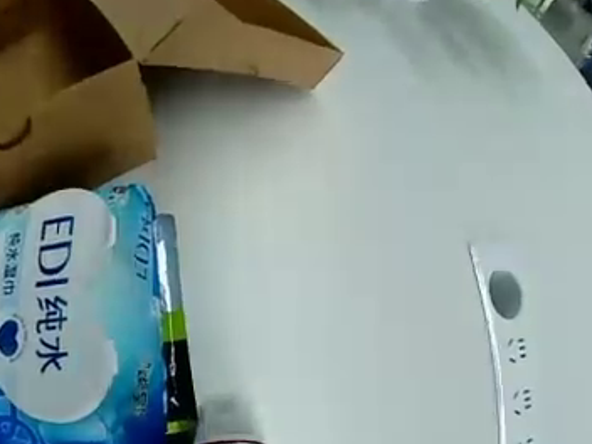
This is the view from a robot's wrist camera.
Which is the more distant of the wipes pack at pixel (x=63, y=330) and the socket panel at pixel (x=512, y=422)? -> the socket panel
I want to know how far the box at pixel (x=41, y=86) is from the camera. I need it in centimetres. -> 25 cm
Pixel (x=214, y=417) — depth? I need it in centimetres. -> 17 cm
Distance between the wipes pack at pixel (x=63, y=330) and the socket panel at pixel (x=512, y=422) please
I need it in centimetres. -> 31 cm
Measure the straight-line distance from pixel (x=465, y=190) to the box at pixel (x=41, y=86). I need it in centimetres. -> 38 cm
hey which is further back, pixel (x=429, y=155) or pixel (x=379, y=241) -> pixel (x=429, y=155)
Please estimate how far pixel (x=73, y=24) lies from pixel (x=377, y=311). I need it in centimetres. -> 41 cm
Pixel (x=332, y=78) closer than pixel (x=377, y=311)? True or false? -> false
